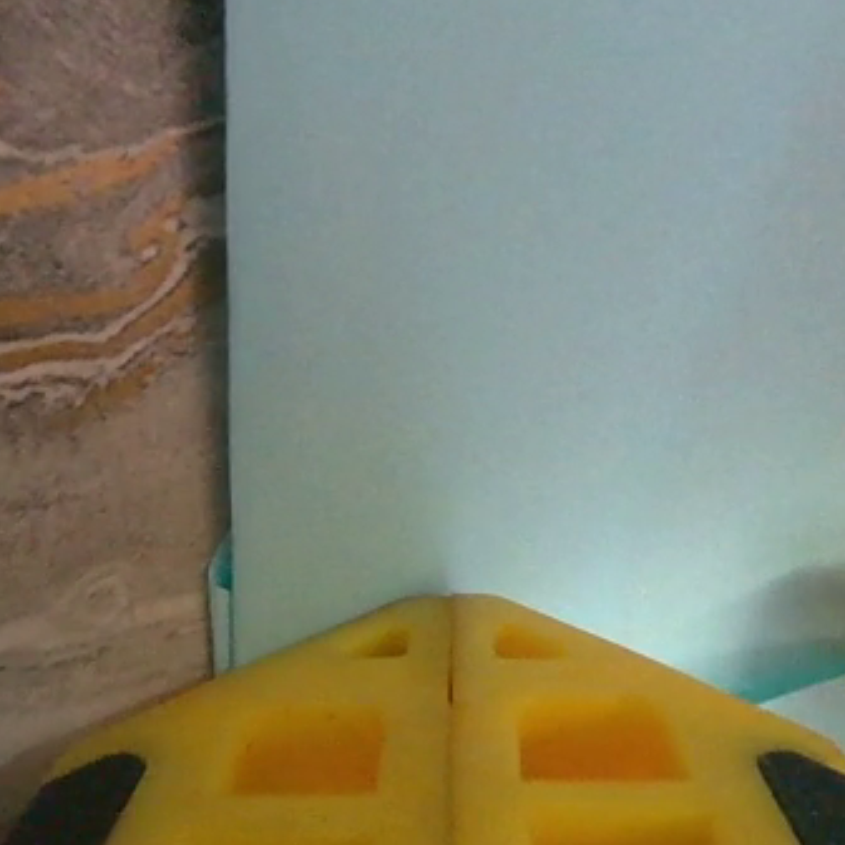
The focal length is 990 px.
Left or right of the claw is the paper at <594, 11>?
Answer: Right, I think.
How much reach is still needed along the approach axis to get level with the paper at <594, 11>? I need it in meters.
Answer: Roughly 0.013 meters ahead of the tips.
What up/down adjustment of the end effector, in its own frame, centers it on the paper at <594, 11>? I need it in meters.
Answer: It's 0.057 meters up.
